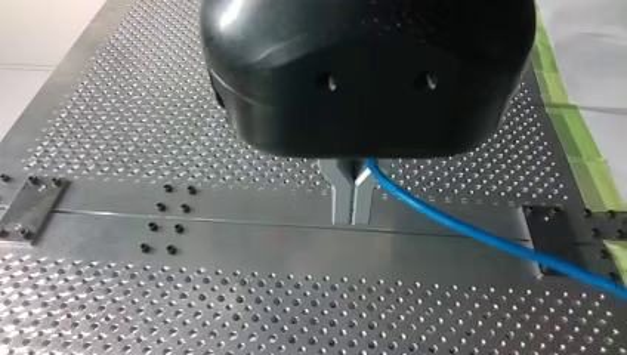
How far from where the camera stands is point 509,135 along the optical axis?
0.655 metres

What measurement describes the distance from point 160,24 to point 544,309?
0.770 m

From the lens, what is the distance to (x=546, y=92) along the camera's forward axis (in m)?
0.722

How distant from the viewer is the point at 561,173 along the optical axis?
1.990 feet

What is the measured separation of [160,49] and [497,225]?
0.612 metres

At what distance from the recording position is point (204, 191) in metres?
0.572

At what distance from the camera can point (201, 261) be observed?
50.6 cm

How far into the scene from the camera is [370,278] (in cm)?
49.6

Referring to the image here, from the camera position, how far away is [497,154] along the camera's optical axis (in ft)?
2.062

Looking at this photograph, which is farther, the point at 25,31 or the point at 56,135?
the point at 25,31

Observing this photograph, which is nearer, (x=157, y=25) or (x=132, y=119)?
(x=132, y=119)

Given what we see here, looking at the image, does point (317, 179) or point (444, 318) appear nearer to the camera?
point (444, 318)

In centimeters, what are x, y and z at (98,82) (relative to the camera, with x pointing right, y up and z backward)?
(-35.0, 17.4, -71.7)

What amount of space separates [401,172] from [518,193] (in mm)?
151

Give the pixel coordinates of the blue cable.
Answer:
(475, 235)

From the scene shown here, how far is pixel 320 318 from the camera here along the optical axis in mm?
464

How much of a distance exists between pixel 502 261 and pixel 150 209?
42.2 cm

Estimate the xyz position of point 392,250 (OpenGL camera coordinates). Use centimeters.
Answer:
(8.6, -6.9, -52.1)
